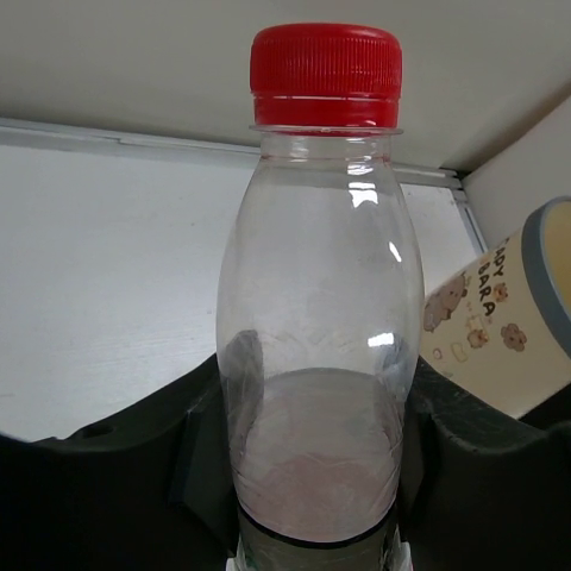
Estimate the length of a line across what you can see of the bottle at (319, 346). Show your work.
Physical size: about 10.7 cm
Edges: (319, 24), (319, 545)
Apparent size = 545 - 24 = 521 px
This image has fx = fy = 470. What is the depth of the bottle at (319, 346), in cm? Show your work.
Depth = focal length * physical size / apparent size = 470 * 10.7 / 521 = 9.7 cm
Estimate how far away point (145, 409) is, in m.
0.09
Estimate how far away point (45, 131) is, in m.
0.53
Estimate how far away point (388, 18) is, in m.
0.54
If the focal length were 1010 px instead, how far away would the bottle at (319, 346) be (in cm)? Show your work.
Depth = focal length * physical size / apparent size = 1010 * 10.7 / 521 = 20.7 cm
